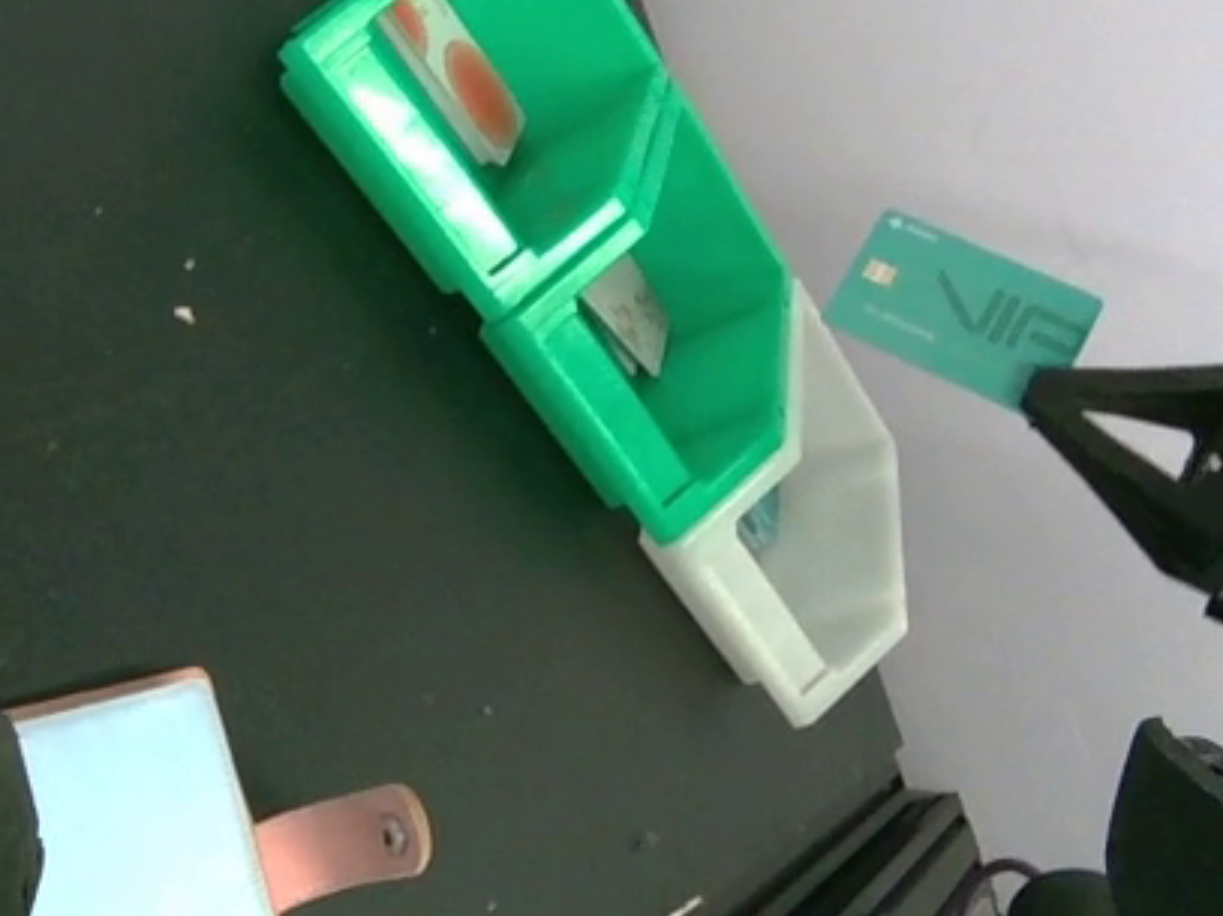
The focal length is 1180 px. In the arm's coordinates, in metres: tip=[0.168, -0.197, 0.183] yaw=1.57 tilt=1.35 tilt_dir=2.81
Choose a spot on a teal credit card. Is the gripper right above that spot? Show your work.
Teal credit card: at (963, 307)
Going straight down, the gripper lands: left of the image
Offset right in the image ≈ 0.244 m
Offset up in the image ≈ 0.264 m
Image right, in the arm's axes = (cos(yaw), sin(yaw)) = (cos(1.57), sin(1.57)) = (0.001, 1.000)
Image up, in the arm's axes = (-sin(yaw), cos(yaw)) = (-1.000, 0.001)
Move = offset right × image right + offset up × image up = 0.244 × (0.001, 1.000) + 0.264 × (-1.000, 0.001) = (-0.264, 0.244) m
New position = tip + move = (0.168, -0.197) + (-0.264, 0.244) = (-0.096, 0.047) m
Length of the move = √((-0.264)² + 0.244²) = 0.359 m
Lined up (within 0.02 m)? 0.359 ≥ 0.02, so no
